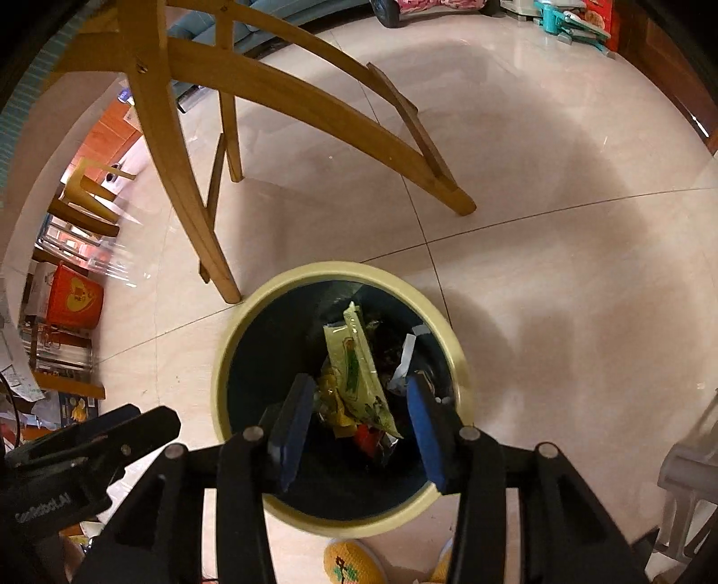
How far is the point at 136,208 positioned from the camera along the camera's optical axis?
940 millimetres

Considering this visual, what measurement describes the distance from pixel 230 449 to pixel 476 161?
23.37 inches

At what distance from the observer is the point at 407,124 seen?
36.6cm

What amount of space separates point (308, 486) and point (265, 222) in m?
0.541

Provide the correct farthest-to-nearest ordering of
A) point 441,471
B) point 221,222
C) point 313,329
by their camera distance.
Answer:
point 221,222 > point 313,329 > point 441,471

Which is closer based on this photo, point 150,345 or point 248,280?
point 248,280

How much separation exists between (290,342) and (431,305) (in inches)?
6.96

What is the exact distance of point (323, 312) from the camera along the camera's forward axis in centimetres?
30.5

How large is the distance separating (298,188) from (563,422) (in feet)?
2.336

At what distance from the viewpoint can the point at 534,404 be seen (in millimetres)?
354

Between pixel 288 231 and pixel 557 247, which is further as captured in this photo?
pixel 288 231

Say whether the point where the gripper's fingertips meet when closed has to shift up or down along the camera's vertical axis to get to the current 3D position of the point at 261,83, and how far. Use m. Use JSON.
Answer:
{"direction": "up", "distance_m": 0.230}

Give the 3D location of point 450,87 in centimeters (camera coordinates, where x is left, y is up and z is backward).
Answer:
(-24.5, 60.2, -53.5)

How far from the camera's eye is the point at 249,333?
252 millimetres

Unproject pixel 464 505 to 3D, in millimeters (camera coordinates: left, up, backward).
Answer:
(-26, -49, -52)

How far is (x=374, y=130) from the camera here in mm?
249

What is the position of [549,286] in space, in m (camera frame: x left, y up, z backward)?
(-0.320, 0.038, -0.384)

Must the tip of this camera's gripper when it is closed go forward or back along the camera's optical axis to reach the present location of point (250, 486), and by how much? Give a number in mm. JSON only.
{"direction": "back", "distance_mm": 73}

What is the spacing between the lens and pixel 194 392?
553 millimetres

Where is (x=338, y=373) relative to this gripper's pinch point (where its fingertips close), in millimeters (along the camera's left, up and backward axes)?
(28, -43, -200)

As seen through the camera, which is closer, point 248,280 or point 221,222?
point 248,280

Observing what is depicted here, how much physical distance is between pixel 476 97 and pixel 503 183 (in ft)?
1.016

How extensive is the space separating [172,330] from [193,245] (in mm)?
445

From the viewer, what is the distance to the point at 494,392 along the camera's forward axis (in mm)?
379

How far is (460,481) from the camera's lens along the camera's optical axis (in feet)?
0.210

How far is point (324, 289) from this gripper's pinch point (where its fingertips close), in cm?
14.4

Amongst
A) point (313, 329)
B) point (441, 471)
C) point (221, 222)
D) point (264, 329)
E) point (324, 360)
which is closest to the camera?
point (441, 471)
